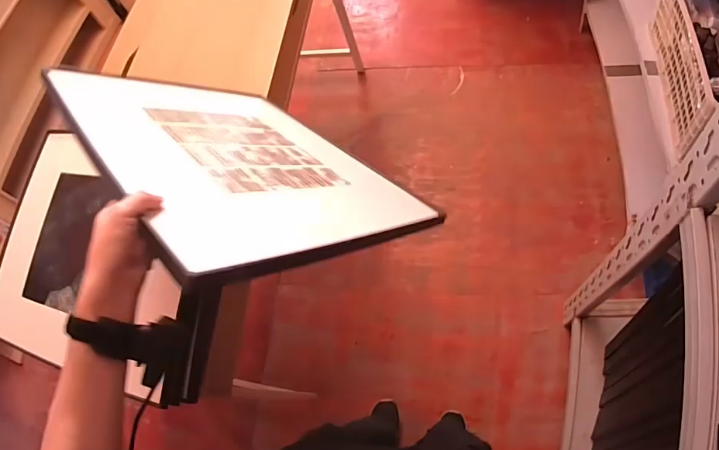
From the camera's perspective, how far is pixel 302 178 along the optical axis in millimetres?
669

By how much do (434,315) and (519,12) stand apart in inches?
51.60

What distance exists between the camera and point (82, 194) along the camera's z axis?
2.764ft

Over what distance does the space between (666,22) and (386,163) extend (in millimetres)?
1050

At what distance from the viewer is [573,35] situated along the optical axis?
1712 millimetres

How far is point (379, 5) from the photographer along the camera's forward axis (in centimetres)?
198.8

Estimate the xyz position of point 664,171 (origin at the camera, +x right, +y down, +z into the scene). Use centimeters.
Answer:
(76.8, -9.7, 101.6)

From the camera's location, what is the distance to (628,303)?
4.187ft

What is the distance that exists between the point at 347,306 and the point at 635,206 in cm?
91.8

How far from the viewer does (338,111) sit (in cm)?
184.2

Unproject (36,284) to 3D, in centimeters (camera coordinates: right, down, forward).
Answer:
(-62.6, 14.9, 77.9)

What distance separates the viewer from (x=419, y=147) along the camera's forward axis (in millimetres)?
1706

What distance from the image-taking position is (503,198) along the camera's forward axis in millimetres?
1579

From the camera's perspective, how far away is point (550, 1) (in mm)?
1828

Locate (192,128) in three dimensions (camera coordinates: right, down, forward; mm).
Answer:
(-245, -136, 660)
